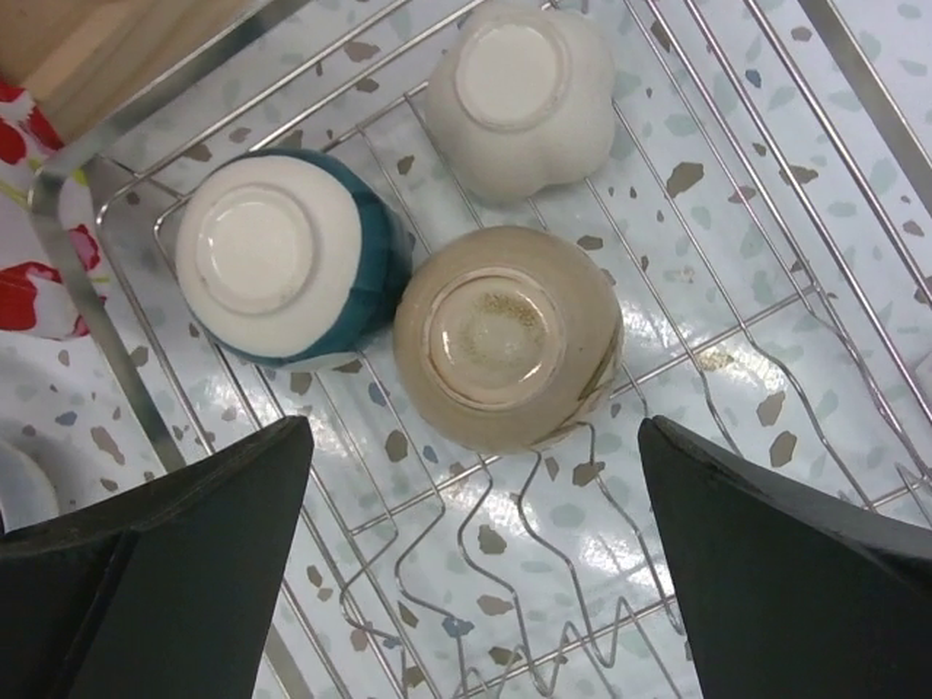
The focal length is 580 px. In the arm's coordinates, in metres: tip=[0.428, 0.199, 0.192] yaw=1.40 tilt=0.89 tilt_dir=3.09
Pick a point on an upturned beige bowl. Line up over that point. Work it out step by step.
Upturned beige bowl: at (506, 337)
Spot straight below the gripper: (506, 403)
Offset right in the image ≈ 0.000 m
Offset up in the image ≈ 0.027 m
Image right, in the arm's axes = (cos(yaw), sin(yaw)) = (cos(1.40), sin(1.40)) = (0.170, 0.985)
Image up, in the arm's axes = (-sin(yaw), cos(yaw)) = (-0.985, 0.170)
Move = offset right × image right + offset up × image up = 0.000 × (0.170, 0.985) + 0.027 × (-0.985, 0.170) = (-0.027, 0.005) m
Goal = tip + move = (0.428, 0.199) + (-0.027, 0.005) = (0.401, 0.204) m
Length of the move = √((-0.027)² + 0.005²) = 0.027 m
Lined up to begin with (within 0.02 m)? 0.027 ≥ 0.02, so no
